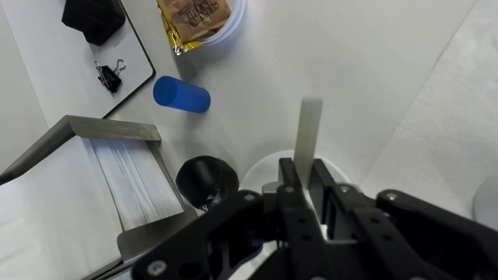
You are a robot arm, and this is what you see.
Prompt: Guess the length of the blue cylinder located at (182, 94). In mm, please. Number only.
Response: 66

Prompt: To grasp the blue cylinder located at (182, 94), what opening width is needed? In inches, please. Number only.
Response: 1.1

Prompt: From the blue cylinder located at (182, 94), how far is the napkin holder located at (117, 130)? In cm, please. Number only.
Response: 8.3

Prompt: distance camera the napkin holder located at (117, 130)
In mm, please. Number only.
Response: 300

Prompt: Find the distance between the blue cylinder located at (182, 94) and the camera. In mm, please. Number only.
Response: 282

